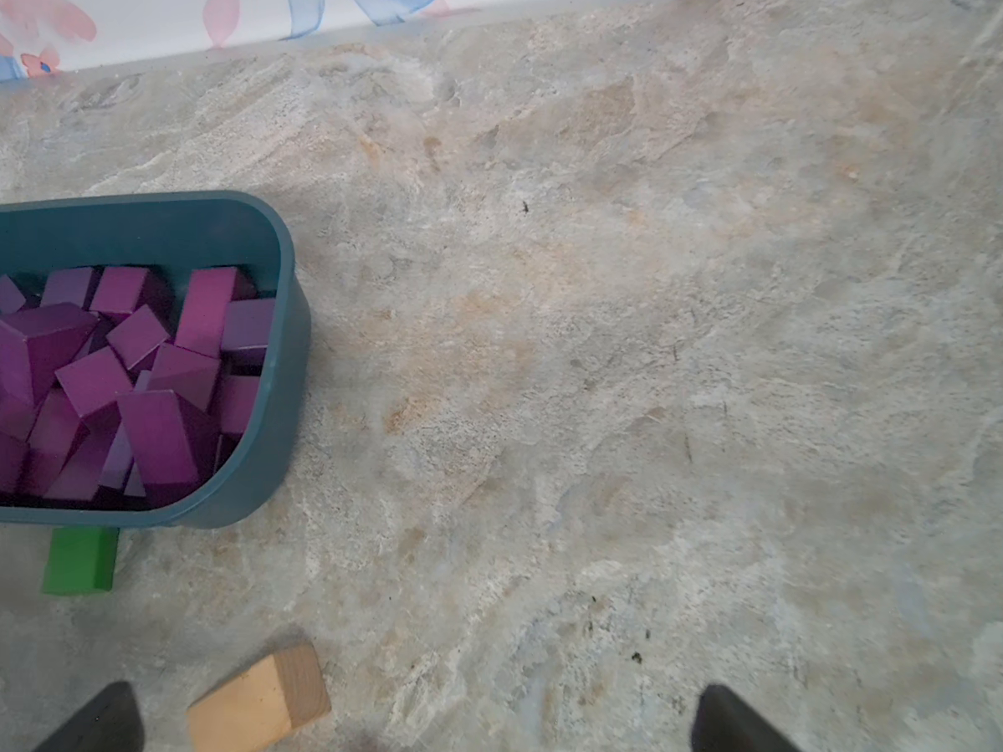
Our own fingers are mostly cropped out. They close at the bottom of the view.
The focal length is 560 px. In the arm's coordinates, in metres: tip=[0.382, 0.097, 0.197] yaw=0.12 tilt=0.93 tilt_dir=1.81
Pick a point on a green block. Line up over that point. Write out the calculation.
Green block: pixel (83, 552)
Spot straight below the gripper: (496, 702)
Gap right in the picture ≈ -0.212 m
Gap up in the picture ≈ 0.064 m
Picture right, in the arm's axes = (cos(yaw), sin(yaw)) = (cos(0.12), sin(0.12)) = (0.993, 0.120)
Picture up, in the arm's axes = (-sin(yaw), cos(yaw)) = (-0.120, 0.993)
Move = gap right × picture right + gap up × picture up = -0.212 × (0.993, 0.120) + 0.064 × (-0.120, 0.993) = (-0.218, 0.038) m
Goal = tip + move = (0.382, 0.097) + (-0.218, 0.038) = (0.164, 0.135) m
Length of the move = √((-0.218)² + 0.038²) = 0.221 m
Lined up already (within 0.02 m)? 0.221 ≥ 0.02, so no
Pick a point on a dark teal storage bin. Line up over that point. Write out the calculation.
Dark teal storage bin: pixel (183, 232)
Spot straight below the gripper: (496, 702)
Gap right in the picture ≈ -0.157 m
Gap up in the picture ≈ 0.215 m
Picture right, in the arm's axes = (cos(yaw), sin(yaw)) = (cos(0.12), sin(0.12)) = (0.993, 0.120)
Picture up, in the arm's axes = (-sin(yaw), cos(yaw)) = (-0.120, 0.993)
Move = gap right × picture right + gap up × picture up = -0.157 × (0.993, 0.120) + 0.215 × (-0.120, 0.993) = (-0.182, 0.195) m
Goal = tip + move = (0.382, 0.097) + (-0.182, 0.195) = (0.200, 0.292) m
Length of the move = √((-0.182)² + 0.195²) = 0.267 m
Lined up already (within 0.02 m)? 0.267 ≥ 0.02, so no
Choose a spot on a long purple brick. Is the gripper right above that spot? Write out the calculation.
Long purple brick: pixel (250, 315)
Spot straight below the gripper: (496, 702)
Gap right in the picture ≈ -0.123 m
Gap up in the picture ≈ 0.176 m
Picture right, in the arm's axes = (cos(yaw), sin(yaw)) = (cos(0.12), sin(0.12)) = (0.993, 0.120)
Picture up, in the arm's axes = (-sin(yaw), cos(yaw)) = (-0.120, 0.993)
Move = gap right × picture right + gap up × picture up = -0.123 × (0.993, 0.120) + 0.176 × (-0.120, 0.993) = (-0.143, 0.160) m
Goal = tip + move = (0.382, 0.097) + (-0.143, 0.160) = (0.239, 0.257) m
Length of the move = √((-0.143)² + 0.160²) = 0.215 m
Lined up (within 0.02 m)? 0.215 ≥ 0.02, so no
